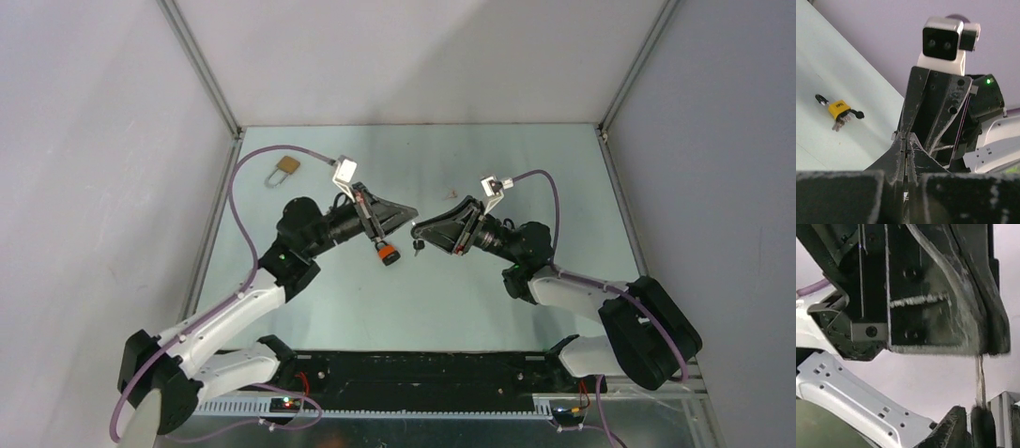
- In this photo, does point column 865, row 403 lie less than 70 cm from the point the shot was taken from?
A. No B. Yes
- B
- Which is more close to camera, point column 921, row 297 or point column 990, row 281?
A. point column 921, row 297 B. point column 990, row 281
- B
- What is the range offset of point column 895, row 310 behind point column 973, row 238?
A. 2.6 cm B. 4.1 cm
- A
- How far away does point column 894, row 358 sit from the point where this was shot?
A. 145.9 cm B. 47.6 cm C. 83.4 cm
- C
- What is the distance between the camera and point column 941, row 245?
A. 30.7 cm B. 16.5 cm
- B
